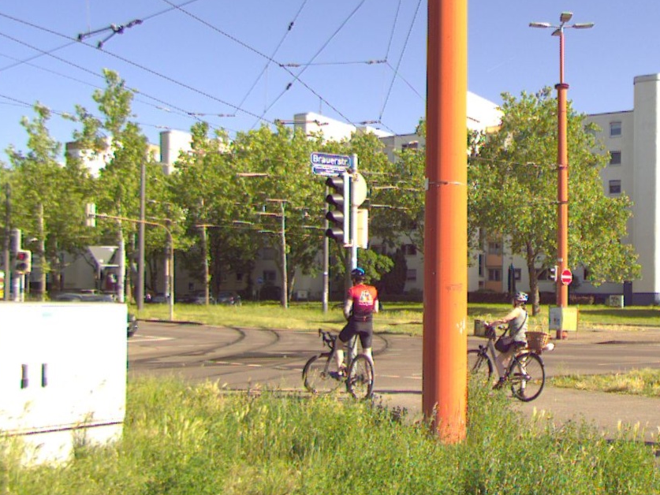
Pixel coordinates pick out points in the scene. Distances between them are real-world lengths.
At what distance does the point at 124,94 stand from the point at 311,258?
31963 mm

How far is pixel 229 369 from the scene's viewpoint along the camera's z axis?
17076 millimetres

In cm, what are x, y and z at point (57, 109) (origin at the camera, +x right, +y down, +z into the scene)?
(-1483, -741, 4818)

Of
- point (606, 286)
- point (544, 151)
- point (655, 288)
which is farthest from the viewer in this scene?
point (606, 286)

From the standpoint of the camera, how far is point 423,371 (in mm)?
7561

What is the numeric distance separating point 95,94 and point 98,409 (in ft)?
144

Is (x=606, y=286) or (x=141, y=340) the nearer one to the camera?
(x=141, y=340)

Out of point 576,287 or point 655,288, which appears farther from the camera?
point 576,287

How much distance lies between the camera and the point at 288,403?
7.66 metres

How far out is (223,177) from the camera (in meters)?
61.4

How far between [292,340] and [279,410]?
1981 centimetres

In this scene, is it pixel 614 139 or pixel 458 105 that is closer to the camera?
pixel 458 105

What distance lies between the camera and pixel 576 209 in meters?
51.1

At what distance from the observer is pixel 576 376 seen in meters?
13.1

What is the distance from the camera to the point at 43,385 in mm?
7379

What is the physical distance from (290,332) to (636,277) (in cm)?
4543

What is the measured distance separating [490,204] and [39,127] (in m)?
30.2

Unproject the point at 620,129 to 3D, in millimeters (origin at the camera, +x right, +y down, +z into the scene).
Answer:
(28195, -11213, 72624)

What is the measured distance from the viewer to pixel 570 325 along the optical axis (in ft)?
110

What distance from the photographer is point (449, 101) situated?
25.2 feet

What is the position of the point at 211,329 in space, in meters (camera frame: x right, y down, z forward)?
(-4.79, 3.32, 34.23)

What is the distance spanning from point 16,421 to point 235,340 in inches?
798

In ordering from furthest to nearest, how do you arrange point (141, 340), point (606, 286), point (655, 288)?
point (606, 286) → point (655, 288) → point (141, 340)
